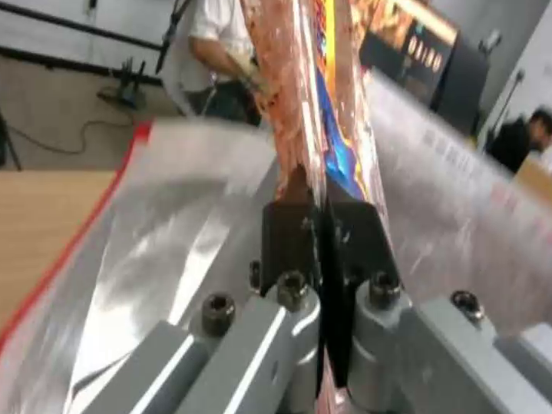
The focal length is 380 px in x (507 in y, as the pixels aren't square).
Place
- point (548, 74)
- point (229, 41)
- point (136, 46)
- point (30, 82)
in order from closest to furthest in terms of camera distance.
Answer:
point (229, 41)
point (30, 82)
point (136, 46)
point (548, 74)

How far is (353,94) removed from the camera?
0.159m

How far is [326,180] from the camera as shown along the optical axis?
0.431 ft

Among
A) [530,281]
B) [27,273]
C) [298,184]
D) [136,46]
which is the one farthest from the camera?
[136,46]

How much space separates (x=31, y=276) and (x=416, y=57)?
46.45 inches

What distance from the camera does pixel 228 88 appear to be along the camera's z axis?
1.762 metres

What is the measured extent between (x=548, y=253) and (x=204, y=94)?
5.677 feet

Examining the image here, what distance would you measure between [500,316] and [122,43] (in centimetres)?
306.4

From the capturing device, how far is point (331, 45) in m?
0.151

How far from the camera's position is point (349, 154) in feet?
0.482

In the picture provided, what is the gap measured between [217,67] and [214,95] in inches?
4.64

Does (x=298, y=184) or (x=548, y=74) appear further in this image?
(x=548, y=74)

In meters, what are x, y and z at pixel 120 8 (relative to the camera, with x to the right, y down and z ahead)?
(-1.141, -1.102, 2.735)

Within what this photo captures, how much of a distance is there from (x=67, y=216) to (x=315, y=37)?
0.520 metres

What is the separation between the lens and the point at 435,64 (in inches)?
48.66

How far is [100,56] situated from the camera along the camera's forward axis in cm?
278.0

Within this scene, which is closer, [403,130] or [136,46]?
[403,130]

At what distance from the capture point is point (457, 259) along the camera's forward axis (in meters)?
0.289

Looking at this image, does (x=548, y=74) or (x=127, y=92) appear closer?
(x=127, y=92)

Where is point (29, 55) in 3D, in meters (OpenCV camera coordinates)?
(-1.652, -0.763, 2.491)

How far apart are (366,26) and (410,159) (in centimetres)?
105.3

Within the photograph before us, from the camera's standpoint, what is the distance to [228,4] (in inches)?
68.09

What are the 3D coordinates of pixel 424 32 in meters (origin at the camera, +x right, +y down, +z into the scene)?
(0.492, -0.432, 1.216)
